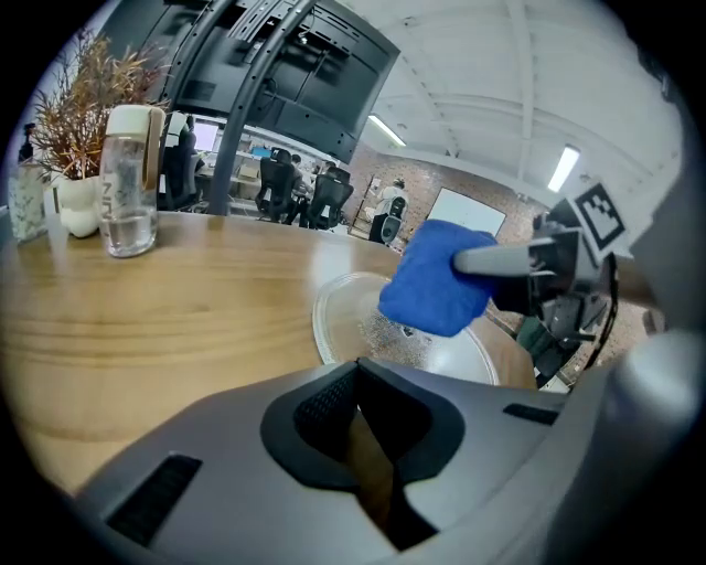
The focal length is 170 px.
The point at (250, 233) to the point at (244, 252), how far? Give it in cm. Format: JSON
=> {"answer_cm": 8.0}
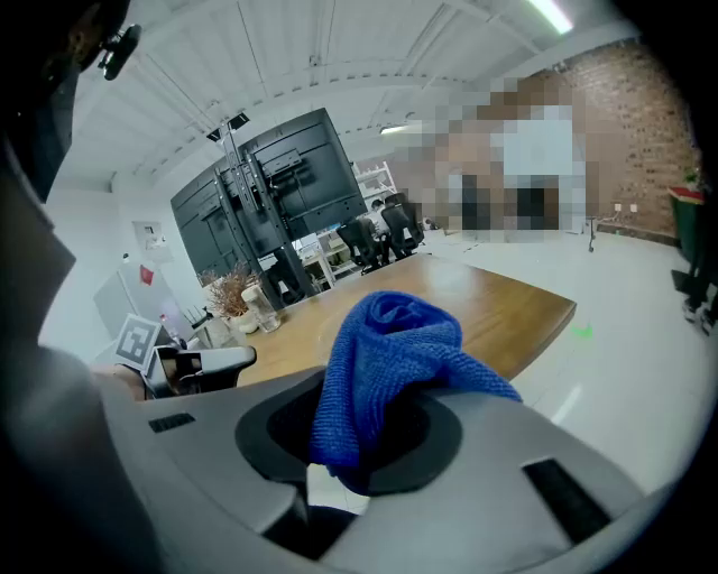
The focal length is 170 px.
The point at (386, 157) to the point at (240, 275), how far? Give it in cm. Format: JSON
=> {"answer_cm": 409.2}
